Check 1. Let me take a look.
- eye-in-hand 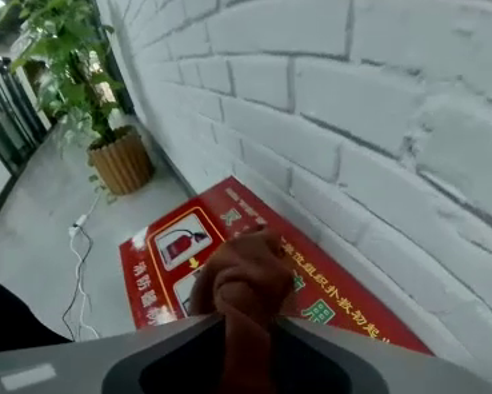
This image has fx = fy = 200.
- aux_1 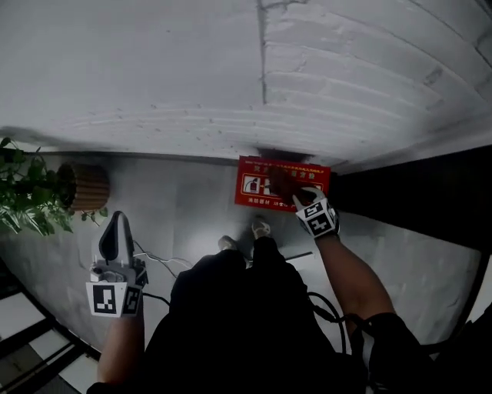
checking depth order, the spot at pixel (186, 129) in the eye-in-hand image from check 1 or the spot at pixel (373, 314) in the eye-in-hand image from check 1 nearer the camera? the spot at pixel (373, 314) in the eye-in-hand image from check 1
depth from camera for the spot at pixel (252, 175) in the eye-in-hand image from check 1 358 millimetres
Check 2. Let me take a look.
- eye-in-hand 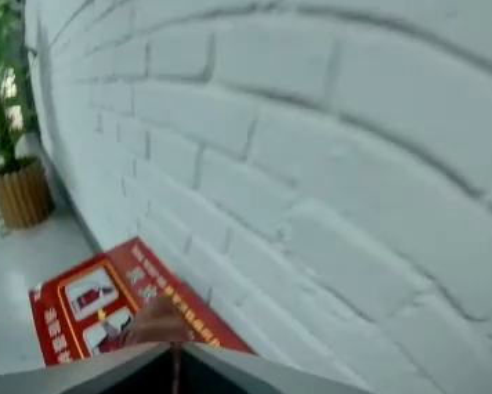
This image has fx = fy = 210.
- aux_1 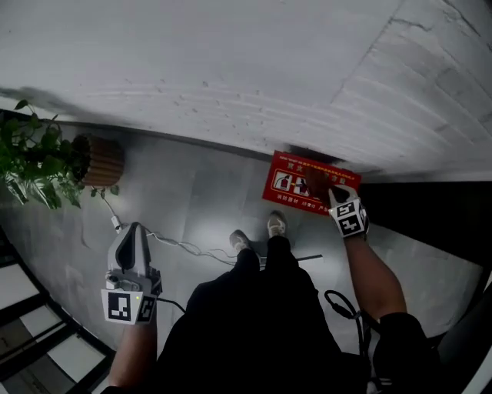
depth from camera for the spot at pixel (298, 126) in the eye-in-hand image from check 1 205 millimetres
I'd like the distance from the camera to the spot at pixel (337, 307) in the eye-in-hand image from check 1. 129 millimetres
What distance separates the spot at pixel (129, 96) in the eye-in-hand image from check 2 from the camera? 297 millimetres
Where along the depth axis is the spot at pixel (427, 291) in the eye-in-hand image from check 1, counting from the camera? 134 millimetres
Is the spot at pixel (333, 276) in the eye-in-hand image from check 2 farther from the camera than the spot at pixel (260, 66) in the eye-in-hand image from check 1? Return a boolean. false
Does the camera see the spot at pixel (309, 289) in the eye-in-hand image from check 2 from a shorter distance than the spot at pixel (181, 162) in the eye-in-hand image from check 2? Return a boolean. true
